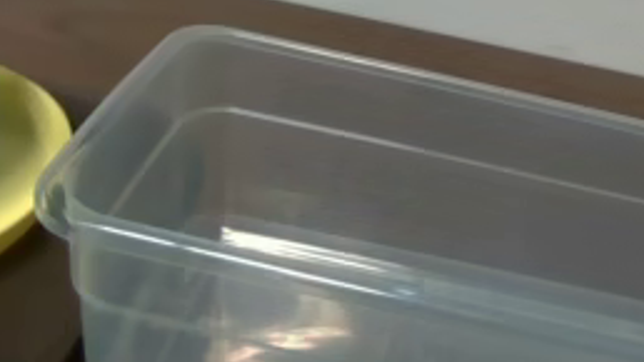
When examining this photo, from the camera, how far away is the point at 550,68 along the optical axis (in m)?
0.575

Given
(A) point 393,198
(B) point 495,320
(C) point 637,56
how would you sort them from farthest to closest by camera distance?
1. (C) point 637,56
2. (A) point 393,198
3. (B) point 495,320

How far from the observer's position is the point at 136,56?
50.8 cm

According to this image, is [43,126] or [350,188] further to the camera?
[43,126]

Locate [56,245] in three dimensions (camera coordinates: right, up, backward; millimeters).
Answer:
(-109, -27, -355)

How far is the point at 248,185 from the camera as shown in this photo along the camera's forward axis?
0.350 metres

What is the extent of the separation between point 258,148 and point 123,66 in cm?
18.9

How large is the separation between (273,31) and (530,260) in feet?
0.937

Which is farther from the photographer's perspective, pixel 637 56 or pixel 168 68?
pixel 637 56

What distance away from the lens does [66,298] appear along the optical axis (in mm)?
331

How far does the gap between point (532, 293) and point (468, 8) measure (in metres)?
0.291

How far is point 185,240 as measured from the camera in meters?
0.218

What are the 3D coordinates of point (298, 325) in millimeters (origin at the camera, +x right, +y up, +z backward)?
(-6, -39, -226)

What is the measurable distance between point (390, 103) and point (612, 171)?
3.61 inches

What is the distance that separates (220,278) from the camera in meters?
0.222

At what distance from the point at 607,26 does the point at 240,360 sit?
1.414 ft

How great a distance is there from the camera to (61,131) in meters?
0.407

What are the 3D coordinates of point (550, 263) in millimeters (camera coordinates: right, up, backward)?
(99, -35, -342)

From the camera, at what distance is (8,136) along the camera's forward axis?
40.7cm

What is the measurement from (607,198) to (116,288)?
0.191m

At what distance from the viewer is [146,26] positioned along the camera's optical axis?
0.542 meters

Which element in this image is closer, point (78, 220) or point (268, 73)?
point (78, 220)

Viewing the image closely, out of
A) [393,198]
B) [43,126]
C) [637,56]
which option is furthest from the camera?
[637,56]
